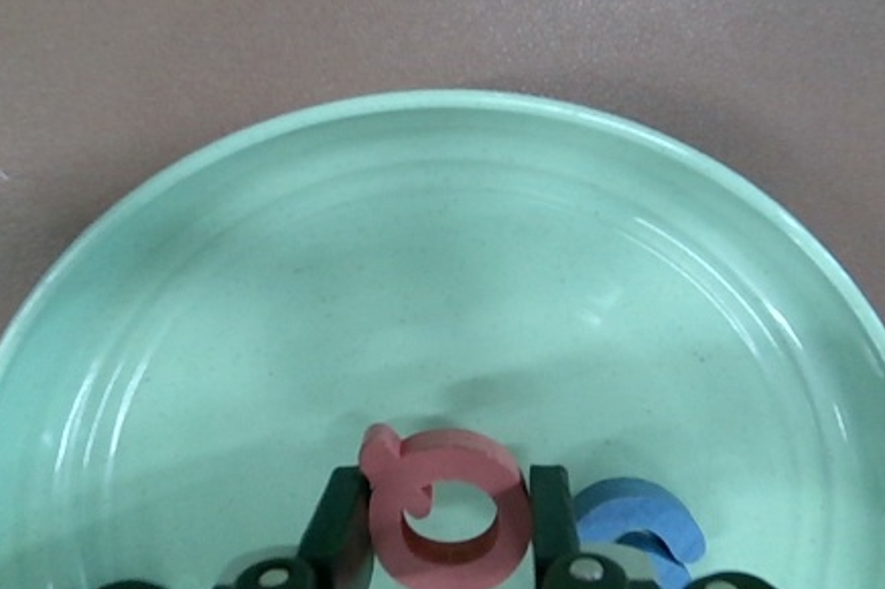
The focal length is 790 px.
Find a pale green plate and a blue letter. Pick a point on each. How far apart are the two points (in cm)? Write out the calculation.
Pale green plate: at (455, 238), depth ≈ 16.5 cm
Blue letter: at (642, 516), depth ≈ 17.3 cm
Offset in the image plane ≈ 7.4 cm
Depth offset = 17.3 − 16.5 = 0.8 cm
Distance = √(offset in the image plane² + depth offset²) = √(7.4² + 0.8²) = 7.4 cm
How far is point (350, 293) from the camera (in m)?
0.17
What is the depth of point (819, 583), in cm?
17.2
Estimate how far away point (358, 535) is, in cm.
14.3
